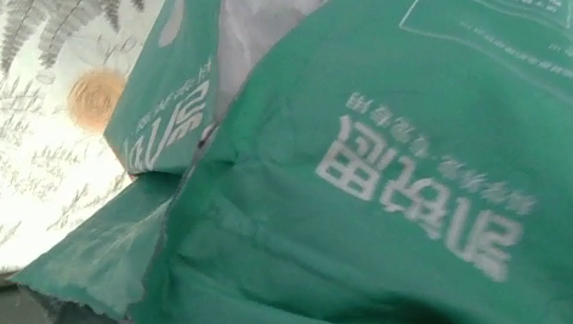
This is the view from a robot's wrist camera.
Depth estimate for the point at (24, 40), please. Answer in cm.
29
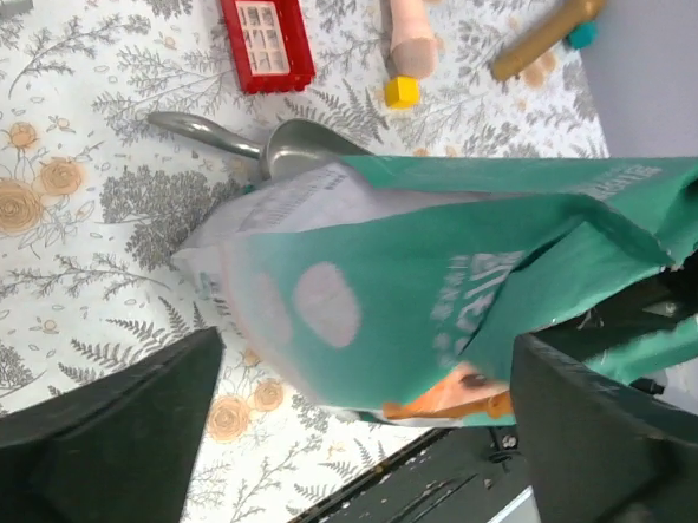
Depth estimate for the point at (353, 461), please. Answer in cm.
50
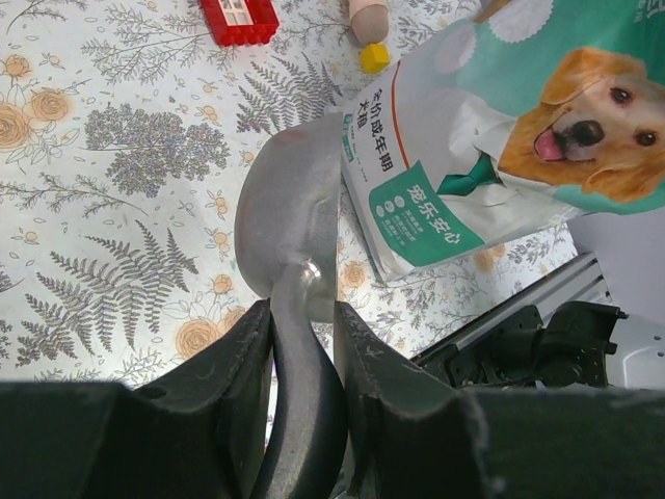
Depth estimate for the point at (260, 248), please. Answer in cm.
16
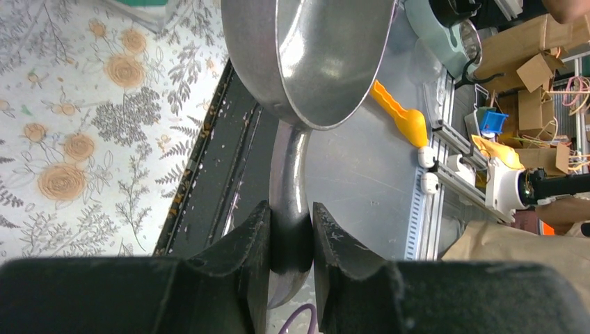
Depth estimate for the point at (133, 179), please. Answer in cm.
36
